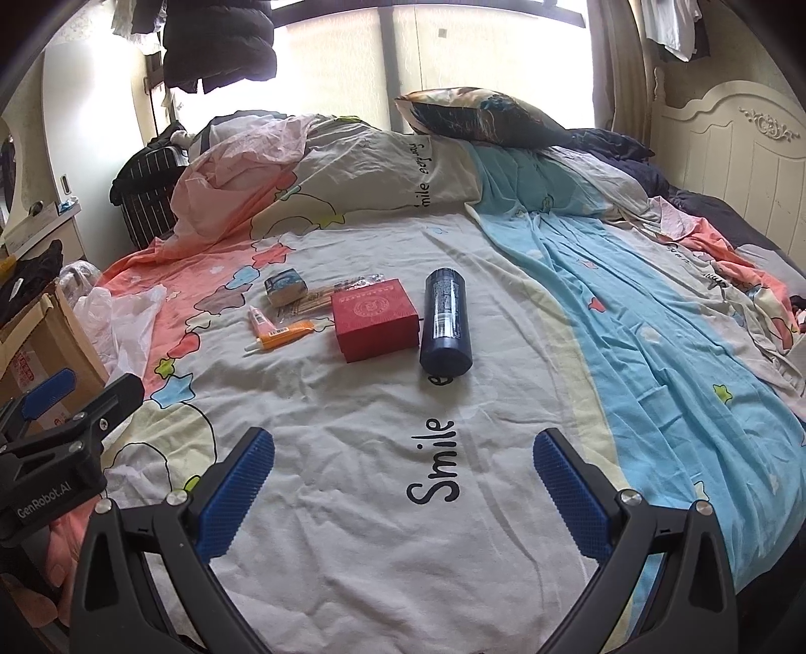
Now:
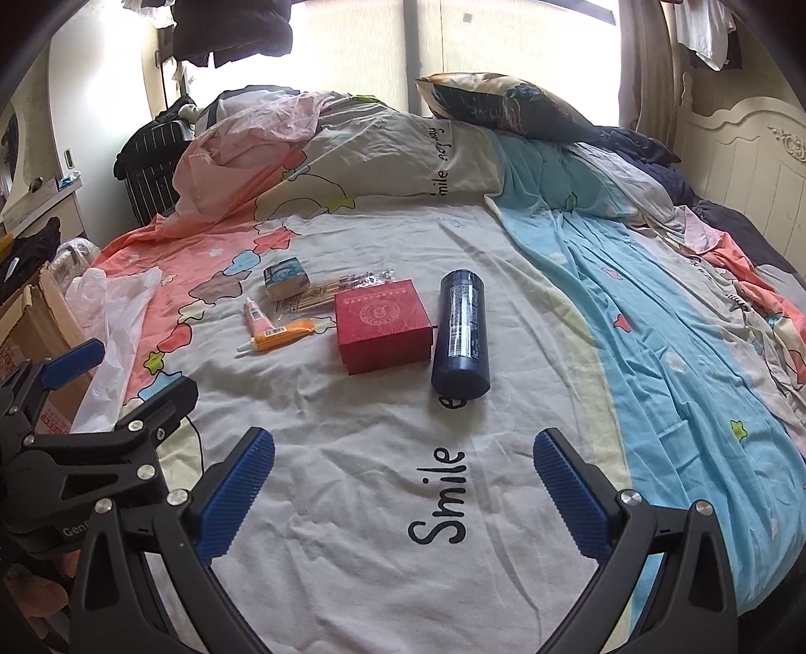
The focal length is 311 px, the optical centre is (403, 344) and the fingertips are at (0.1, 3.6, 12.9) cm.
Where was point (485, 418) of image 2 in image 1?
[470, 391]
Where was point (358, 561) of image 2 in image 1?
[363, 523]
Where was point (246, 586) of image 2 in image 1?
[258, 556]
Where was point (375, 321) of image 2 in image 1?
[367, 313]
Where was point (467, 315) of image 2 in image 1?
[449, 304]
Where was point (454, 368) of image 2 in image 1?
[438, 347]
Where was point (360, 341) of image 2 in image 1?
[355, 331]
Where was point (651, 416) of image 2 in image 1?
[628, 383]
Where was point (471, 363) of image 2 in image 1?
[453, 342]
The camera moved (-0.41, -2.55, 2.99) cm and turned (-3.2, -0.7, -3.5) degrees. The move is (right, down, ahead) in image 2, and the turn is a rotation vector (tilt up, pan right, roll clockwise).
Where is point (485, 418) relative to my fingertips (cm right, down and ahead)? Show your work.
In image 1: (470, 391)
Lens distortion: too large to triangulate
Depth by eye: about 21.1 cm
Right of the camera: about 5.8 cm
Down from the camera: about 5.3 cm
Offset = (right, down, depth) - fingertips = (5.8, 5.3, 21.1) - (0.1, 3.6, 12.9) = (5.7, 1.7, 8.2) cm
Would the fingertips close on that exact spot? no
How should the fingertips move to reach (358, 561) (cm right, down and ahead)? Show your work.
In image 1: (363, 523)
Lens distortion: too large to triangulate
Depth by eye: about 14.5 cm
Right of the camera: about -2.6 cm
Down from the camera: about 12.5 cm
Offset = (right, down, depth) - fingertips = (-2.6, 12.5, 14.5) - (0.1, 3.6, 12.9) = (-2.7, 8.9, 1.6) cm
Would the fingertips close on that exact spot? no
